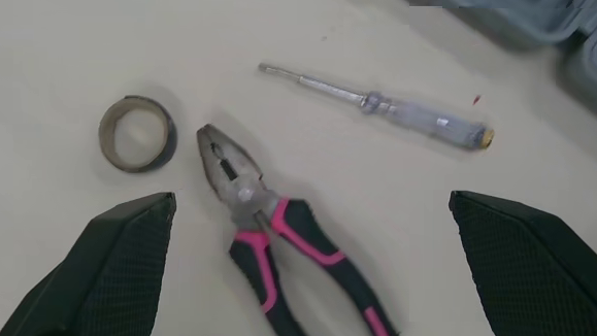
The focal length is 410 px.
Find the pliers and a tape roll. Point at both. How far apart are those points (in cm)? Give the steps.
Pliers: at (232, 172), depth ≈ 20.7 cm
Tape roll: at (131, 103), depth ≈ 21.8 cm
Gap in the image plane ≈ 6.7 cm
Depth gap = 21.8 - 20.7 = 1.1 cm
Total distance = √(gap in the image plane² + depth gap²) = √(6.7² + 1.1²) = 6.8 cm
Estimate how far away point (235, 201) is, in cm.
20.6
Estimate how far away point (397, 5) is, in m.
0.222
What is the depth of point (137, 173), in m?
0.219
